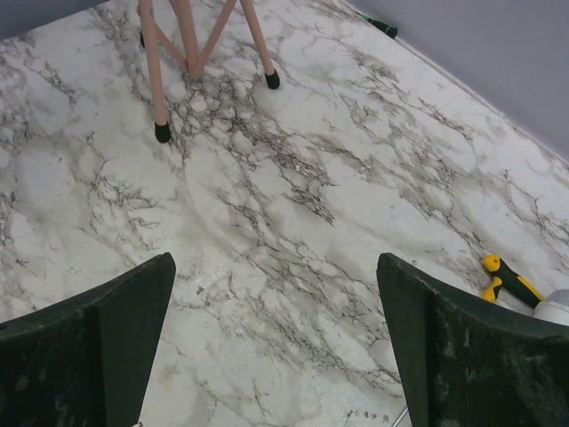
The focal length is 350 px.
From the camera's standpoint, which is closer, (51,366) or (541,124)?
(51,366)

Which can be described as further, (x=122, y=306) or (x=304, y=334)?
(x=304, y=334)

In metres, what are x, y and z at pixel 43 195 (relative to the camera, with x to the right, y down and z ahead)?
(-0.295, -0.025, 0.416)

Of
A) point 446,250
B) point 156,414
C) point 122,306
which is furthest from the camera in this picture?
point 446,250

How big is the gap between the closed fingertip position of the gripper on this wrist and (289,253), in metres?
0.26

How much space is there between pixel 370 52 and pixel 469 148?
0.23 meters

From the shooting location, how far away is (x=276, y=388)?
0.34 m

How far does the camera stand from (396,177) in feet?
1.51

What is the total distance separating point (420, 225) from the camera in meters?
0.43

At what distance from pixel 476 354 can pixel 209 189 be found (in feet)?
1.29

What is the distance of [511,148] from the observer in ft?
1.63

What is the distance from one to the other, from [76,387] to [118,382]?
0.02 m

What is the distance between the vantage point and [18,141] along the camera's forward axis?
44.9 cm

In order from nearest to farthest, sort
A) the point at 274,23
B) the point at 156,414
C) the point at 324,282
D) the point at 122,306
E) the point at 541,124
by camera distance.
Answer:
the point at 122,306, the point at 156,414, the point at 324,282, the point at 541,124, the point at 274,23

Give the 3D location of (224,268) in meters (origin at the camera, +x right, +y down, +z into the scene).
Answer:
(-0.070, 0.058, 0.389)

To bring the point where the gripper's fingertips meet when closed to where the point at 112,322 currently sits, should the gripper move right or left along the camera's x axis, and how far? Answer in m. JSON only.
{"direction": "left", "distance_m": 0.044}

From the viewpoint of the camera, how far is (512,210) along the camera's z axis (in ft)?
1.47

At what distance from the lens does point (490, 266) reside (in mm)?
395

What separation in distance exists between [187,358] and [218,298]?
66 mm

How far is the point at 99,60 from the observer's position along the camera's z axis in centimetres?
52.3

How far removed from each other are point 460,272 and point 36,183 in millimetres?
521

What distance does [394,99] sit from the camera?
525 millimetres

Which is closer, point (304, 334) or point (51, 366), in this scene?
point (51, 366)

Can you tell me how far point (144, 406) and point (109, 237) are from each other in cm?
18.5

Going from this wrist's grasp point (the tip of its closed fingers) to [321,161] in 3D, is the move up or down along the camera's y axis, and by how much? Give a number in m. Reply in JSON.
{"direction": "up", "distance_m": 0.092}

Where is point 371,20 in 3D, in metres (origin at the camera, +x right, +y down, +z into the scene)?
(0.148, -0.344, 0.609)

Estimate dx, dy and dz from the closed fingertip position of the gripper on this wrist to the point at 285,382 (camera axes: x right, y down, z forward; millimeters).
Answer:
(4, 144, 191)
